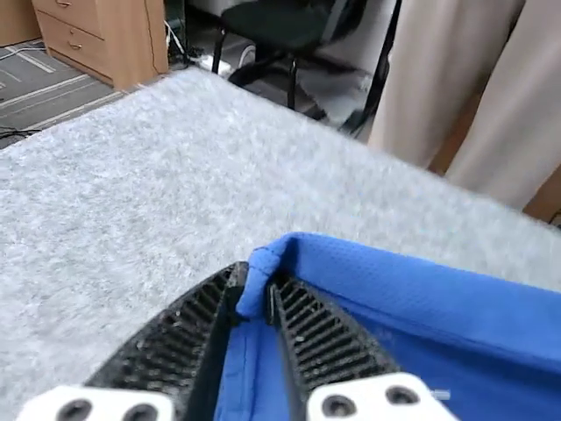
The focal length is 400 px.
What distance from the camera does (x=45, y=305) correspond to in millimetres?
263

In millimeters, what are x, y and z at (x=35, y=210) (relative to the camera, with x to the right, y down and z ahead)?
(-190, 4, 325)

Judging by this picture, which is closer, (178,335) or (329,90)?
(178,335)

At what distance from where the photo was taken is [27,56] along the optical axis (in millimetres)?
1995

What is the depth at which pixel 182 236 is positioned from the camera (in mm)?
308

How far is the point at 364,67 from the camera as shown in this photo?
6.562 ft

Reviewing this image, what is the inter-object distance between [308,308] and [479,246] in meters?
0.249

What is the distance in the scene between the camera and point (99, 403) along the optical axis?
70 mm

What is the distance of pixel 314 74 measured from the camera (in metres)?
2.007

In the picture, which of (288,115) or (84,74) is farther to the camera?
(84,74)

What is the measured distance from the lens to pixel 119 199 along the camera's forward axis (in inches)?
13.23

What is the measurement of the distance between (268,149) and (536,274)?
0.241 metres

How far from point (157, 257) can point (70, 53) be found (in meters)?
1.961

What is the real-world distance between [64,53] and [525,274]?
215.4 cm

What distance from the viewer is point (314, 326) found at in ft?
0.311

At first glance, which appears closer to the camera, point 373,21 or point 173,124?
point 173,124

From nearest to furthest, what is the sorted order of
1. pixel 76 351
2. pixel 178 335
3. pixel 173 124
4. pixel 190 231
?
pixel 178 335, pixel 76 351, pixel 190 231, pixel 173 124

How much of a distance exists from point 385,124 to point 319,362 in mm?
553

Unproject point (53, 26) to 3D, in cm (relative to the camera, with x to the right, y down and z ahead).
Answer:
(-100.0, -82.7, 184.4)

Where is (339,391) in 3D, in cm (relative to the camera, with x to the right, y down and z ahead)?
(1.3, 3.4, 7.3)

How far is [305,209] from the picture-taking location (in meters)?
0.328

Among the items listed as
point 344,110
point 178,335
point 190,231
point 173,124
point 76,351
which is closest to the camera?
point 178,335

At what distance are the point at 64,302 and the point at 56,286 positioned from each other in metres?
0.016
